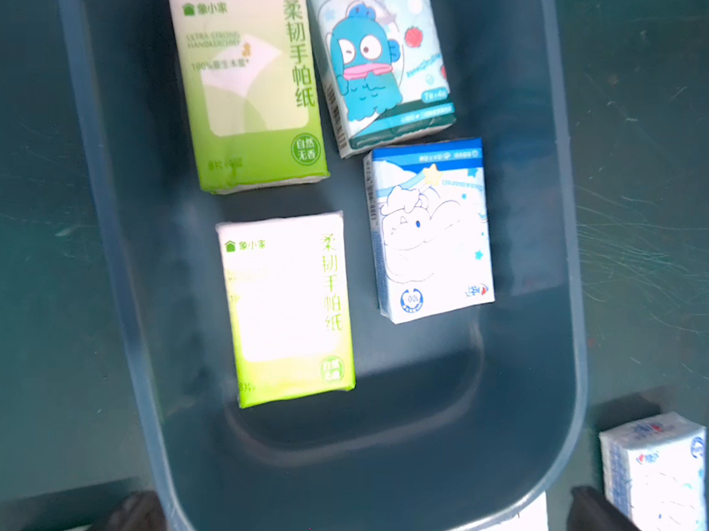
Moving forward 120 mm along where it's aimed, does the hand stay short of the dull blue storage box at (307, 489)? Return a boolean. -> False
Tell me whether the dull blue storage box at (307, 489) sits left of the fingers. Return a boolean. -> True
